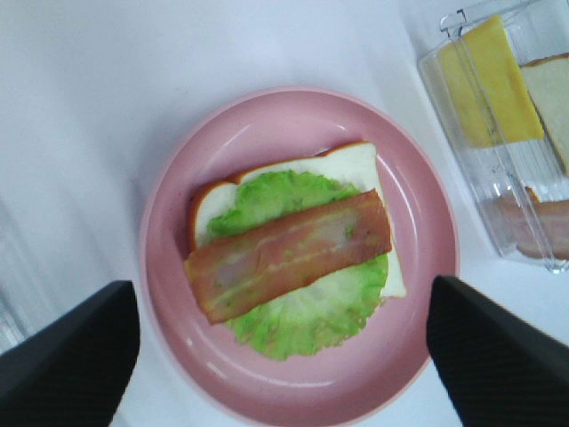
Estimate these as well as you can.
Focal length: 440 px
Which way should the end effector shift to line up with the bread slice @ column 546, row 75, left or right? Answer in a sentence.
In the photo, the bread slice @ column 546, row 75 is found to the right of the gripper.

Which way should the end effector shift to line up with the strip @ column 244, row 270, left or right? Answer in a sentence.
In the photo, the strip @ column 244, row 270 is found to the left of the gripper.

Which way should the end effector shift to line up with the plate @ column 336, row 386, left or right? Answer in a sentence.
In the photo, the plate @ column 336, row 386 is found to the right of the gripper.

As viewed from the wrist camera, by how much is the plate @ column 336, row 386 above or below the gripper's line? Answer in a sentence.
The up/down move of the end effector in its own frame that lines it up with the plate @ column 336, row 386 is 14.5 centimeters down.

